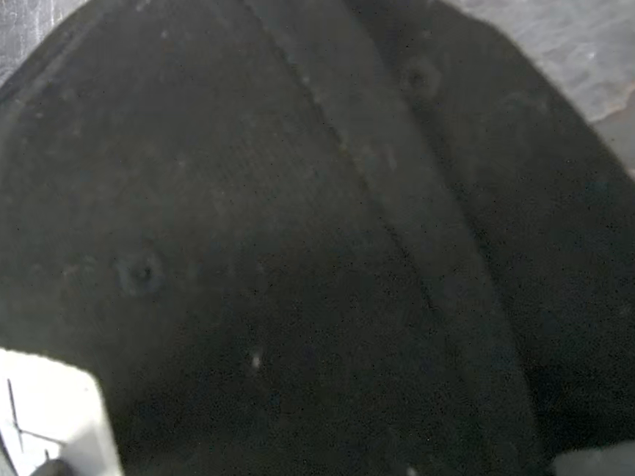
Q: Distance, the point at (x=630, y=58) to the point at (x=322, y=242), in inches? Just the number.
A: 3.1
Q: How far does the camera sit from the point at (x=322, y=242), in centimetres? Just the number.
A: 7.4
